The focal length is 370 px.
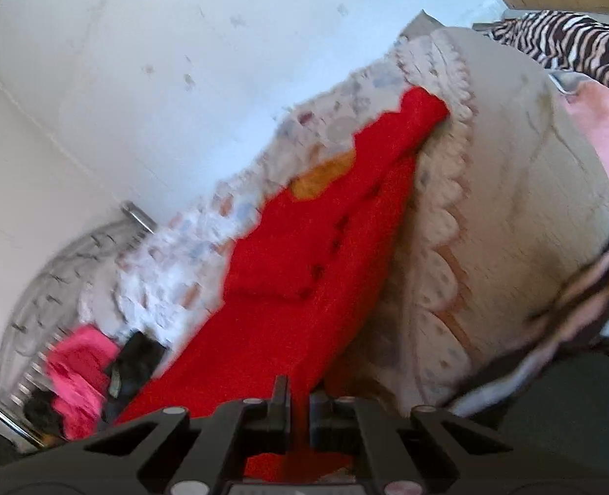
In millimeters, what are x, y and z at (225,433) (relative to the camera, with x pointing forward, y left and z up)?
(72, 18, -41)

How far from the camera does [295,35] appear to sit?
1455 mm

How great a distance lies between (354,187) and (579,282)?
0.321 m

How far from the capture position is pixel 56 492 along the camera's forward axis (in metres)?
0.041

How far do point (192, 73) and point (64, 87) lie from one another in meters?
0.944

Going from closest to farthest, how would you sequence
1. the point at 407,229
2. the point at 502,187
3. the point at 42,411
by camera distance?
the point at 502,187, the point at 407,229, the point at 42,411

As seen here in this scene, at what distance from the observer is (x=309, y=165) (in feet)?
2.504

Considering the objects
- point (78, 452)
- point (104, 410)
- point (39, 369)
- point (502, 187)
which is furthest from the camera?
point (39, 369)

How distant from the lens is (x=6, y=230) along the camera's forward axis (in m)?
1.501

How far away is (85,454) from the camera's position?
0.182 feet

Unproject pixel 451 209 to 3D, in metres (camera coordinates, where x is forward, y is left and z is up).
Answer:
(0.278, -0.119, 0.033)

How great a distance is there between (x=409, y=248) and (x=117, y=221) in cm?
220.0

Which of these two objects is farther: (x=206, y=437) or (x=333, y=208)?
(x=333, y=208)

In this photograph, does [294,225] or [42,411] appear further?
[42,411]

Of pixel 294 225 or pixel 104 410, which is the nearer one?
pixel 294 225

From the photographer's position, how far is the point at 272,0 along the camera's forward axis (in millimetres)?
1371

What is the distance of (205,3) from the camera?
4.645 ft

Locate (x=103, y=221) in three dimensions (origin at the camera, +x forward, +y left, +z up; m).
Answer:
(2.021, 1.242, 0.199)

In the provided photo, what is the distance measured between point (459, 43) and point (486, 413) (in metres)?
0.693

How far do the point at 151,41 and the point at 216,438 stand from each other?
6.634 ft

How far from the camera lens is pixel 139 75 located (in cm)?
167.9

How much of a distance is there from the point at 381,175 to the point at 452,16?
1349mm

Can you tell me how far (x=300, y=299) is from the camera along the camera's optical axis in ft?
1.270
